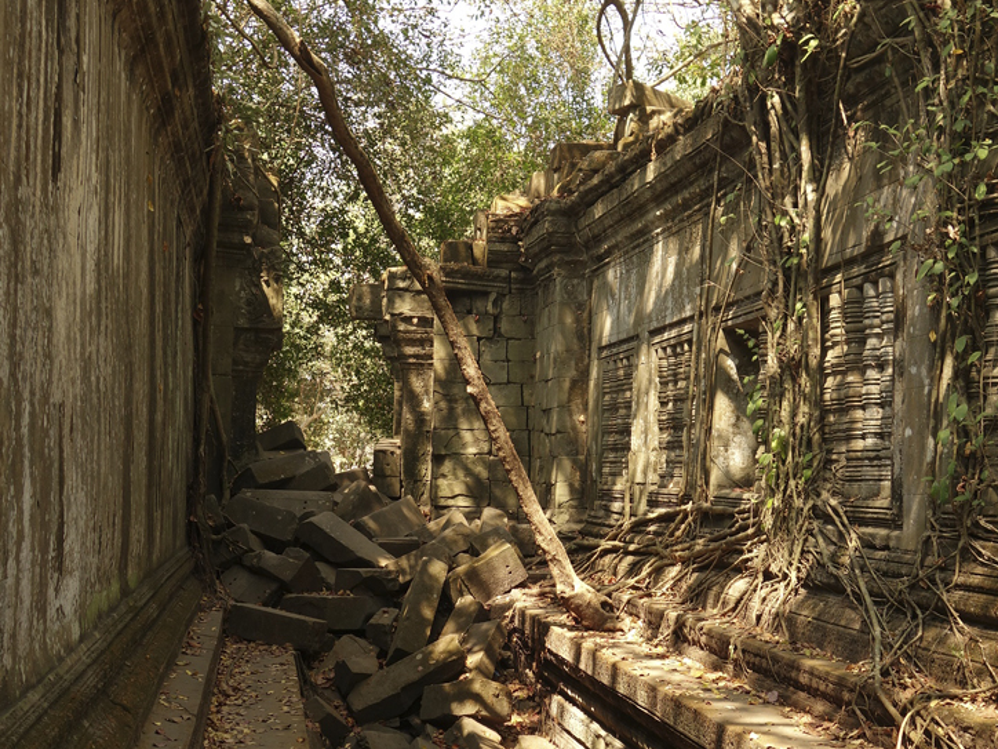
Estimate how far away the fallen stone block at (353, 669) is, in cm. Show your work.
Endpoints: (335, 684), (375, 649)
Real size ≈ 31.8 cm
Apparent size = sqrt((375 - 335)^2 + (684 - 649)^2) = 53 px
Focal length ≈ 1120 px
Distance = focal length * real size / apparent size = 1120 * 31.8 / 53 = 672.0 cm
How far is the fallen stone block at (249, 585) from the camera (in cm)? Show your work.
Endpoints: (220, 576), (276, 599)
Real size ≈ 41.6 cm
Apparent size = sqrt((276 - 220)^2 + (599 - 576)^2) = 61 px
Distance = focal length * real size / apparent size = 1120 * 41.6 / 61 = 763.8 cm
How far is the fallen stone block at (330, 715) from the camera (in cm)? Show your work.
Endpoints: (306, 693), (345, 740)
Real size ≈ 33.4 cm
Apparent size = sqrt((345 - 306)^2 + (740 - 693)^2) = 61 px
Distance = focal length * real size / apparent size = 1120 * 33.4 / 61 = 613.2 cm
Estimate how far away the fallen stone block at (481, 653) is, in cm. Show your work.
Endpoints: (488, 620), (488, 678)
Real size ≈ 36.4 cm
Apparent size = 678 - 620 = 58 px
Distance = focal length * real size / apparent size = 1120 * 36.4 / 58 = 702.9 cm
